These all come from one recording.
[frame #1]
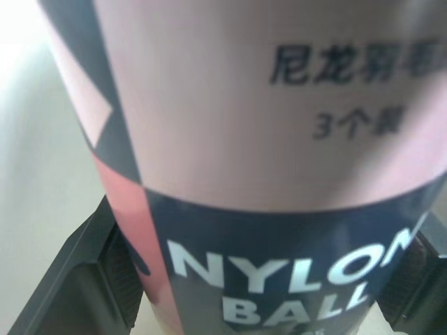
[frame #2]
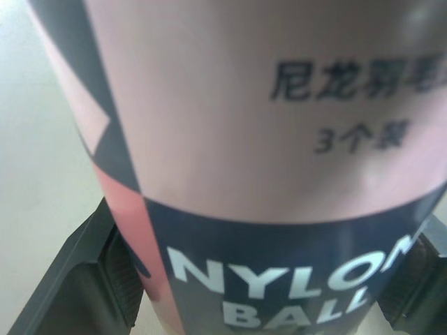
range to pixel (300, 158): 4.1 centimeters.
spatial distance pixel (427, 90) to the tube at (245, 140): 2.6 centimeters.
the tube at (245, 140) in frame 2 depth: 4.0 centimeters.
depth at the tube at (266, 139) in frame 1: 4.0 centimeters.
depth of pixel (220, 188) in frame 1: 4.6 centimeters.
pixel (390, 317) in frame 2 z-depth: 6.7 centimeters.
